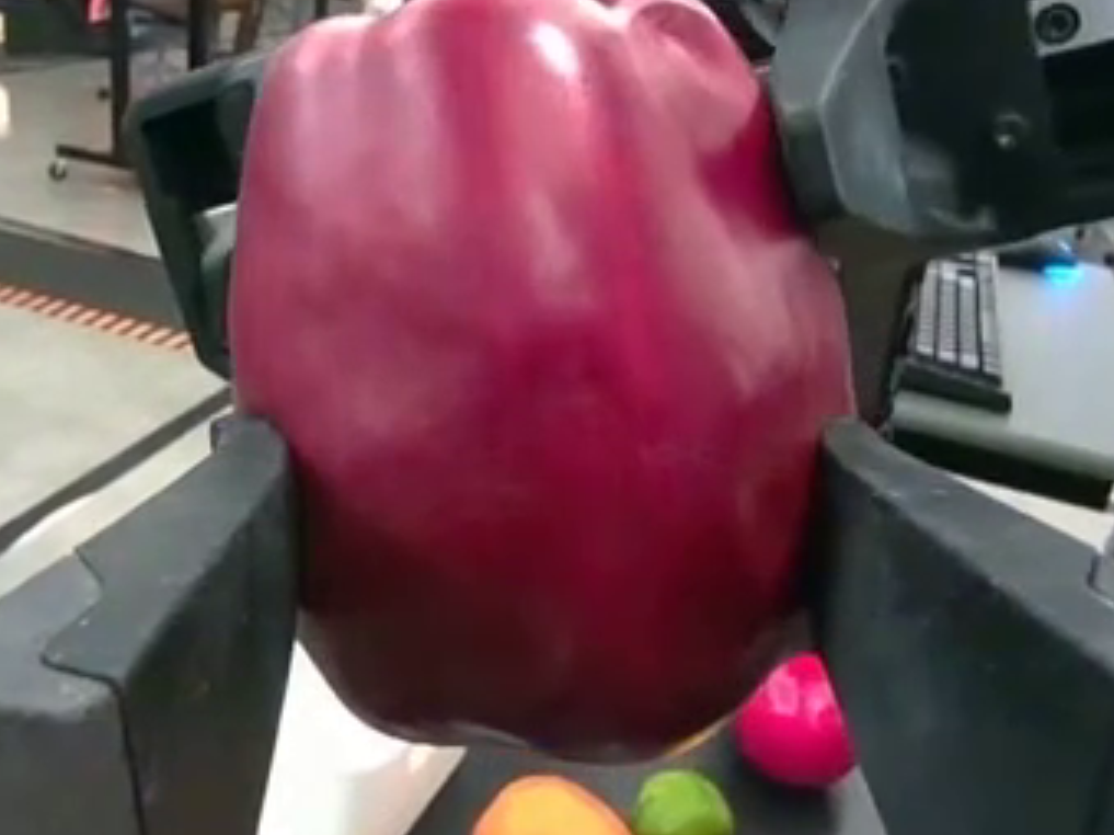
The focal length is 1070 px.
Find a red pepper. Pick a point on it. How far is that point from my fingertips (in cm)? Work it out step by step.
Where the fingertips would meet: pixel (554, 466), depth ≈ 11.0 cm
Red pepper: pixel (537, 330), depth ≈ 9.0 cm
Ahead = object depth − fingertip depth = 9.0 − 11.0 = -2.0 cm
Right of the fingertips ≈ -0.3 cm
Down from the fingertips ≈ -1.5 cm
Straight-line distance = √(ahead² + right² + down²) = √((-2.0)² + (-0.3)² + (-1.5)²) = 2.5 cm
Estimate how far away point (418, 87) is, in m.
0.098
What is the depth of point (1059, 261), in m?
1.362
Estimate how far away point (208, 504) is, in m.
0.084
